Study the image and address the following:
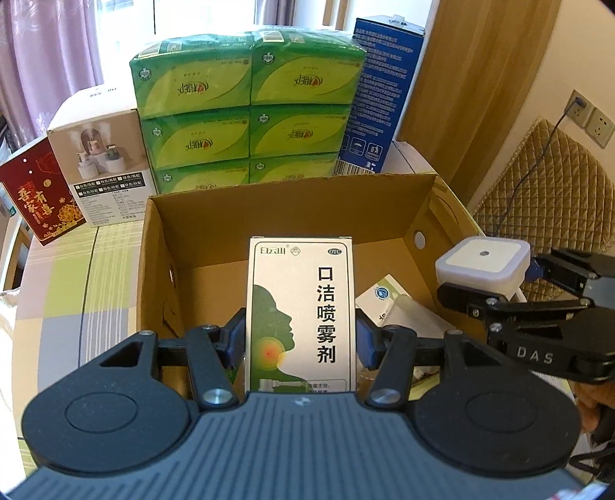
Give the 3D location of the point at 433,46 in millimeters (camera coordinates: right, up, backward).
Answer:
(261, 393, -424)

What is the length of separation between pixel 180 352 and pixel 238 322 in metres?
0.04

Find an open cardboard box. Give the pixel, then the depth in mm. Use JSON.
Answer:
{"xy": [291, 207], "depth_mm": 309}

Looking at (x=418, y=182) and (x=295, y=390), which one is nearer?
(x=295, y=390)

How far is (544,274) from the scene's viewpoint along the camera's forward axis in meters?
0.16

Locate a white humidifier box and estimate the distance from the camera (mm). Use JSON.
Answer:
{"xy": [103, 162], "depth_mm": 288}

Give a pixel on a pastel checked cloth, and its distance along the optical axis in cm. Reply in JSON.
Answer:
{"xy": [69, 292], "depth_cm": 29.4}

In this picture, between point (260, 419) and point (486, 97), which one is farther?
point (486, 97)

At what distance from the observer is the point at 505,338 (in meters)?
0.11

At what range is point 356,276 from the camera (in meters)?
0.37

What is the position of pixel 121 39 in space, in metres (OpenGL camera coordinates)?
(-0.843, 0.958, -0.872)

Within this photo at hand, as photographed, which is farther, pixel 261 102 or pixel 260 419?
pixel 261 102

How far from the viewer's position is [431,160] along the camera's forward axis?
704mm

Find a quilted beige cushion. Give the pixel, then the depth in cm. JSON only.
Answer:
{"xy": [545, 192], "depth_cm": 59.6}

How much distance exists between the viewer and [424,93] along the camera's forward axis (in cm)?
51.7

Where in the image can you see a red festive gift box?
[39,192]

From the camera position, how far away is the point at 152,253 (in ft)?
0.73

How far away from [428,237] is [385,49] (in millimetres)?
257

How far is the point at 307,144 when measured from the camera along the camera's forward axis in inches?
14.83

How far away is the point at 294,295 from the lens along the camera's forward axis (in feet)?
0.45

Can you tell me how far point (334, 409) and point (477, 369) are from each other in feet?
0.14

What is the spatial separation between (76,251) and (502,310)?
49.6 centimetres
